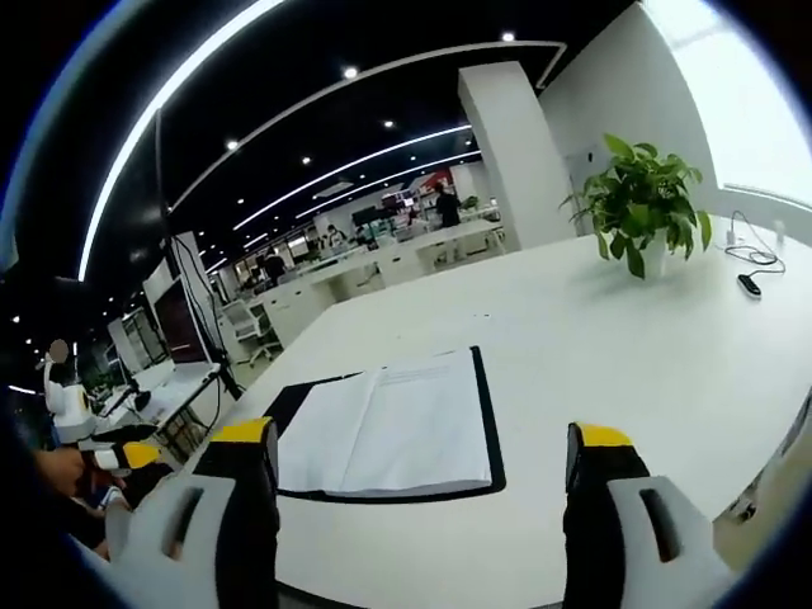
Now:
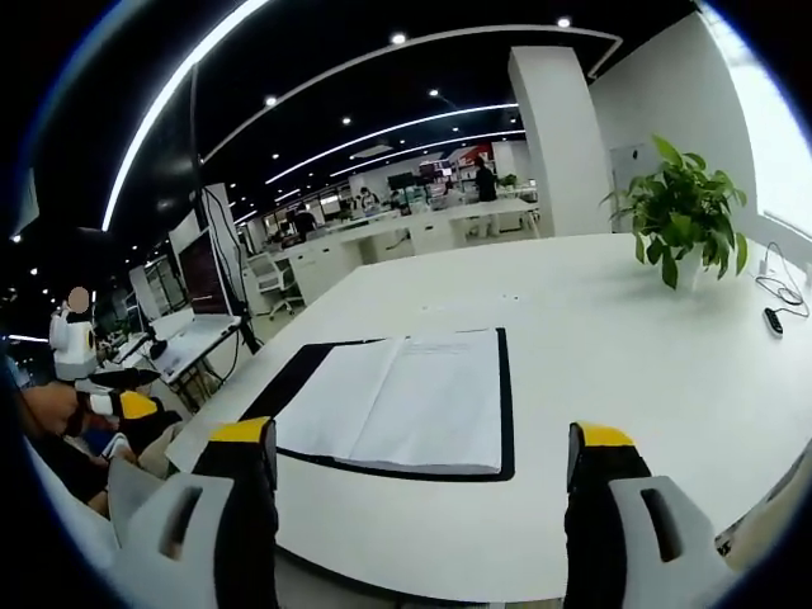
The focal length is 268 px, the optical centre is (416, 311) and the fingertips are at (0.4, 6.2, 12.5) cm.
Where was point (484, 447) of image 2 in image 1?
[472, 462]
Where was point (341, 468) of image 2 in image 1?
[333, 501]
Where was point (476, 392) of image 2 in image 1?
[457, 411]
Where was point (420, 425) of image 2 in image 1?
[406, 450]
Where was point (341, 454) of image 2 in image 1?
[332, 487]
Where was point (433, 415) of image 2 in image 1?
[417, 439]
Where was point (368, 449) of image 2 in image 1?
[357, 480]
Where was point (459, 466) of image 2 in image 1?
[450, 483]
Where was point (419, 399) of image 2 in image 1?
[402, 425]
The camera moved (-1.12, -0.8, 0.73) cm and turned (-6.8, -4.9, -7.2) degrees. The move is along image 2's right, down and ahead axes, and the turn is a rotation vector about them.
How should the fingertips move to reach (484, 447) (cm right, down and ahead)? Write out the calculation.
In image 1: (472, 462)
Lens distortion: too large to triangulate
Estimated depth ≈ 27.0 cm
Right of the camera ≈ 7.7 cm
Down from the camera ≈ 15.5 cm
Offset = (right, down, depth) - fingertips = (7.7, 15.5, 27.0) - (0.4, 6.2, 12.5) = (7.3, 9.3, 14.5) cm
Between the fingers? no
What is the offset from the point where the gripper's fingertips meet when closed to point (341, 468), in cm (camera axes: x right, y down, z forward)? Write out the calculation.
In image 1: (333, 501)
Lens distortion: too large to triangulate
Estimated depth ≈ 29.6 cm
Right of the camera ≈ -9.8 cm
Down from the camera ≈ 20.5 cm
Offset = (right, down, depth) - fingertips = (-9.8, 20.5, 29.6) - (0.4, 6.2, 12.5) = (-10.2, 14.3, 17.1) cm
Between the fingers? no
